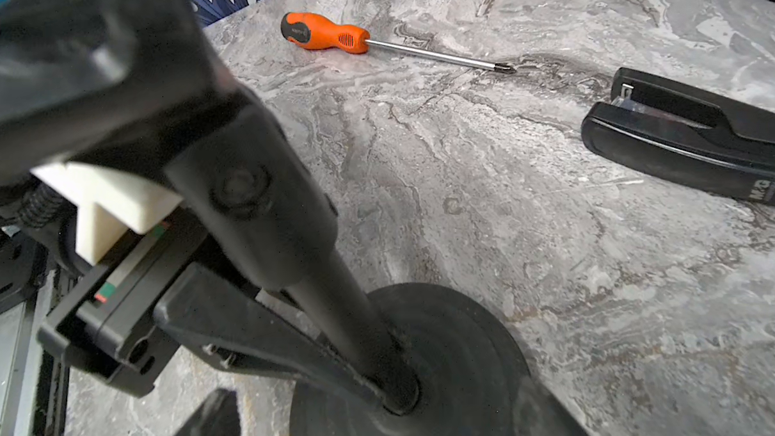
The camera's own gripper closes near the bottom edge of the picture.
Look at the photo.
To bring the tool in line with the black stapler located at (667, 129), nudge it right.
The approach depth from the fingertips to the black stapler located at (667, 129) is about 15.3 centimetres.
